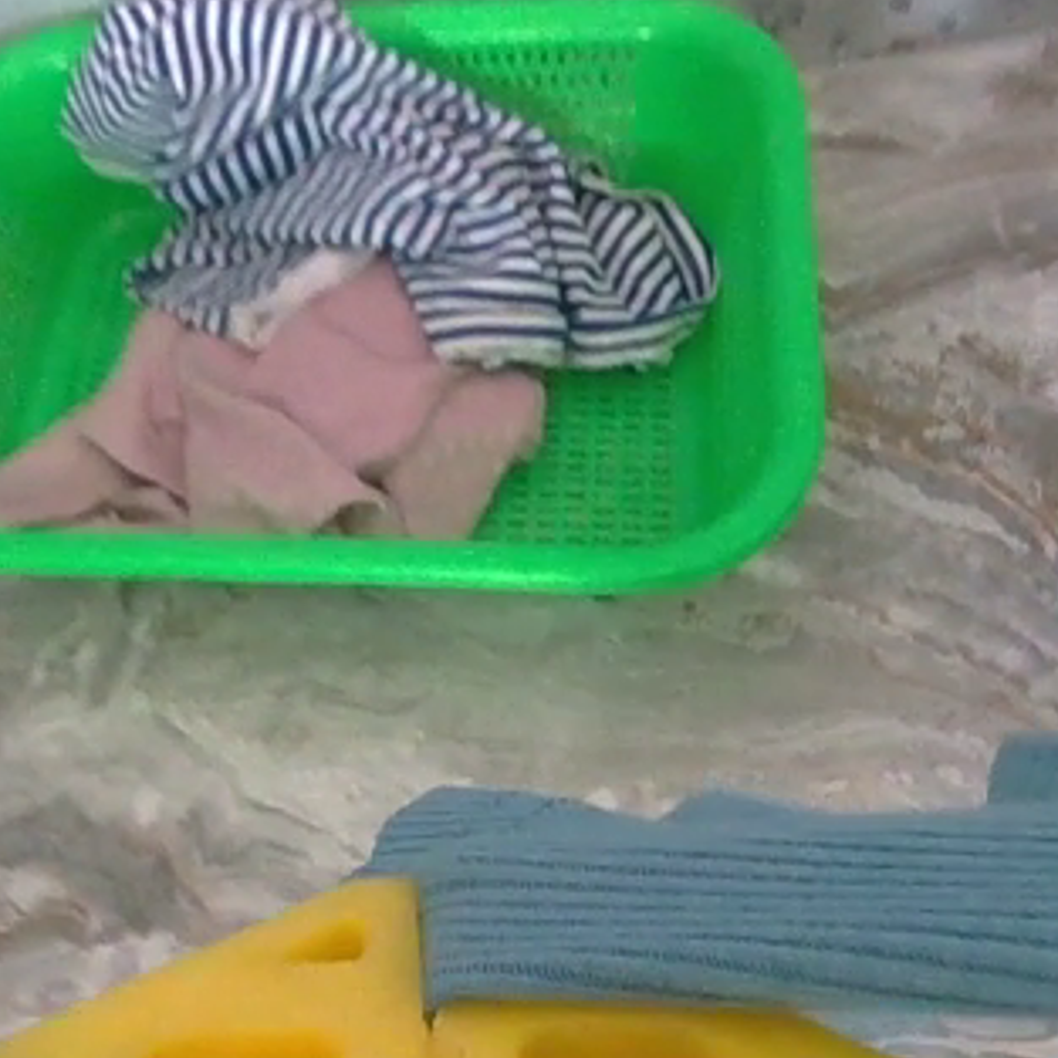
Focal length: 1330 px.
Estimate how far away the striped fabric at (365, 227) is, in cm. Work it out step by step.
Real size: about 25.2 cm
Edges: (86, 60), (599, 368)
Apparent size = sqrt((599 - 86)^2 + (368 - 60)^2) = 598 px
Distance from the camera = focal length * real size / apparent size = 1330 * 25.2 / 598 = 56.0 cm
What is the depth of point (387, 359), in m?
0.533
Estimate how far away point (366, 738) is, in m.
0.520
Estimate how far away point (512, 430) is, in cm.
53.6
